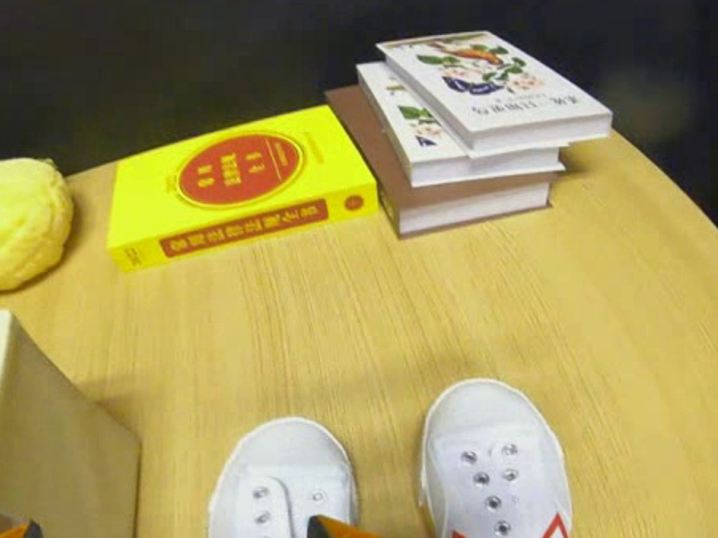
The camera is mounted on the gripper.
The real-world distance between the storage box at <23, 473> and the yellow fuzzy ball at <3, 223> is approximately 0.35 meters.
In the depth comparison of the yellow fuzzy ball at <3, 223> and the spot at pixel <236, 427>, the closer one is the spot at pixel <236, 427>.
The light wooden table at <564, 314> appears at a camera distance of 0.38 meters.
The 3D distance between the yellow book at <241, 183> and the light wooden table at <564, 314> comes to 0.33 meters.
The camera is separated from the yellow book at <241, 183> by 0.51 meters.
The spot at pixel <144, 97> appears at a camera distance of 0.67 meters.
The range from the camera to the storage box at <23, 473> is 0.18 meters.
